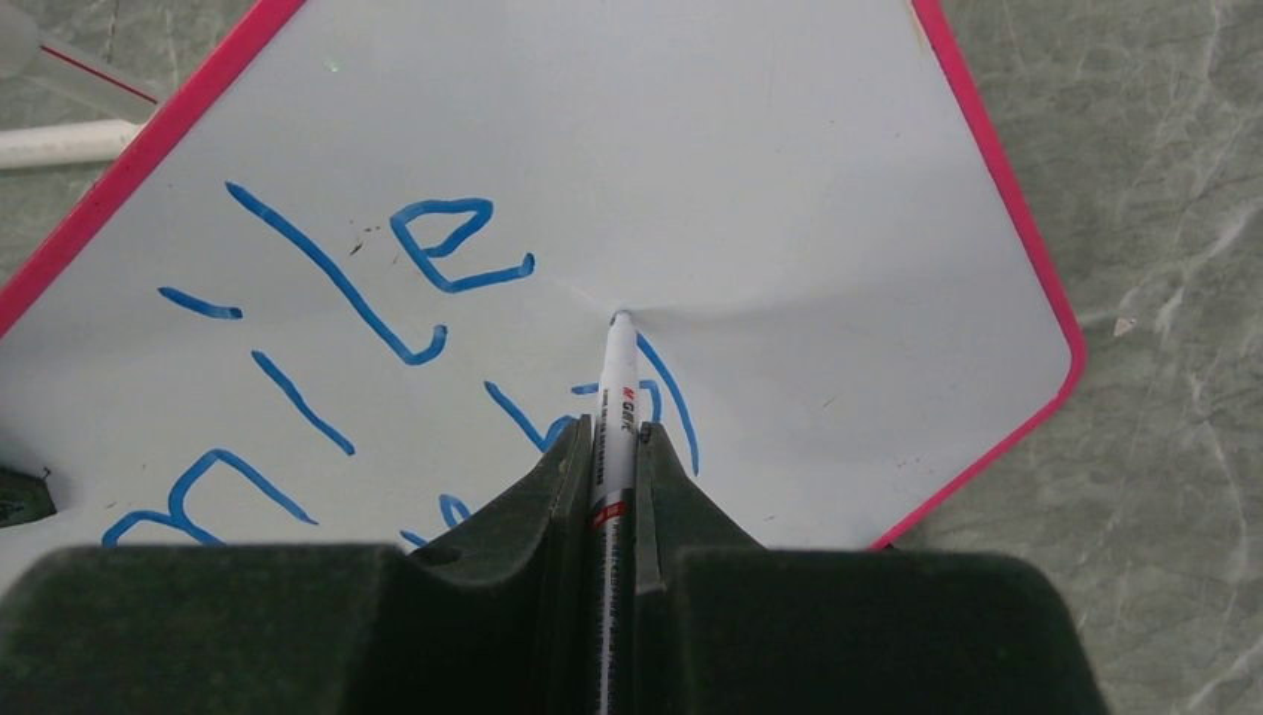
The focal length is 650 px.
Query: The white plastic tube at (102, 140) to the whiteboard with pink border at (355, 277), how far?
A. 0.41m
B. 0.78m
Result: A
